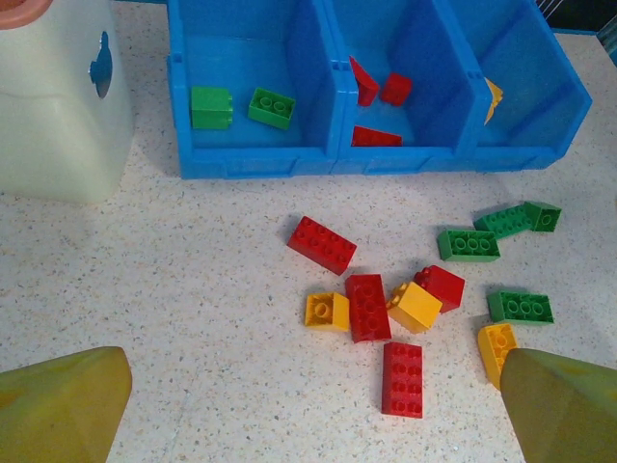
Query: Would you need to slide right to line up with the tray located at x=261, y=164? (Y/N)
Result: N
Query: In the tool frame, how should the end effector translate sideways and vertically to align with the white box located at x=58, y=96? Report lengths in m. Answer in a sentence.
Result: The sideways and vertical offset from the gripper's axis to the white box located at x=58, y=96 is 0.163 m left and 0.042 m up.
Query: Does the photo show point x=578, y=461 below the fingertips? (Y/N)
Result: Y.
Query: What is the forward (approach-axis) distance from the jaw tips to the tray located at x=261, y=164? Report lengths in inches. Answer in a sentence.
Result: Only counting the approach direction, the tray located at x=261, y=164 is forward of the fingertip plane by 11.3 in.
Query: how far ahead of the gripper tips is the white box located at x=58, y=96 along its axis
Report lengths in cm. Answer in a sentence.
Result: The remaining forward travel before the fingers are even with the white box located at x=58, y=96 is 17.8 cm.
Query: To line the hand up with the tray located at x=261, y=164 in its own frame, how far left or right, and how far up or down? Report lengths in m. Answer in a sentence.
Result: To line the gripper up with the tray located at x=261, y=164 in its own frame, it should move 0.052 m left and 0.036 m down.
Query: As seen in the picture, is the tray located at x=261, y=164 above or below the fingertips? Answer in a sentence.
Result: In the picture, the tray located at x=261, y=164 is above the fingertips.
